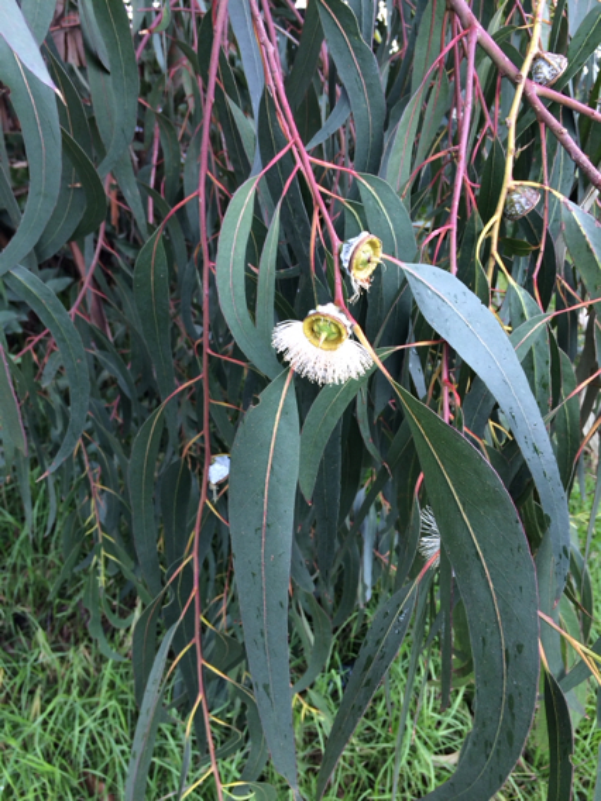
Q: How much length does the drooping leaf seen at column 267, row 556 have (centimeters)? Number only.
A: 18
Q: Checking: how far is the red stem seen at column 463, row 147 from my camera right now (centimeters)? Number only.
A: 41
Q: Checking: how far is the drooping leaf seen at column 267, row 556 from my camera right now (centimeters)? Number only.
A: 35
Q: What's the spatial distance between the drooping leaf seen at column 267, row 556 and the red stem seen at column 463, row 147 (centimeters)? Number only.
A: 22
